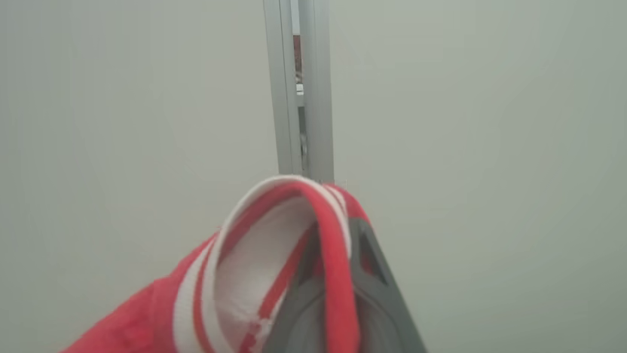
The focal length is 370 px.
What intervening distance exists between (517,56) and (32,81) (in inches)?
20.89

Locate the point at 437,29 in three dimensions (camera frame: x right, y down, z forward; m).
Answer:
(0.138, -0.164, 0.409)

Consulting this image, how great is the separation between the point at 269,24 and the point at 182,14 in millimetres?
86

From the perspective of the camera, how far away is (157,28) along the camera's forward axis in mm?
392

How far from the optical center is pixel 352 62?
1.356 ft

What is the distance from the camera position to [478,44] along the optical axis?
0.42m

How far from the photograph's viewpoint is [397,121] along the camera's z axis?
438mm

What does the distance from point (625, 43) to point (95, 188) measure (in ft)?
2.24

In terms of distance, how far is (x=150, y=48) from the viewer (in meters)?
0.40

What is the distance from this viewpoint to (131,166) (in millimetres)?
419

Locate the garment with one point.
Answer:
(166, 351)

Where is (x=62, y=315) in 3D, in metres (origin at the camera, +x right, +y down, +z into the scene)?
(-0.301, 0.167, 0.450)

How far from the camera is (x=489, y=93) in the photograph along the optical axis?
443 millimetres

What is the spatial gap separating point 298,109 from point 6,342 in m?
0.44

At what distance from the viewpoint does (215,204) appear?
0.44 m
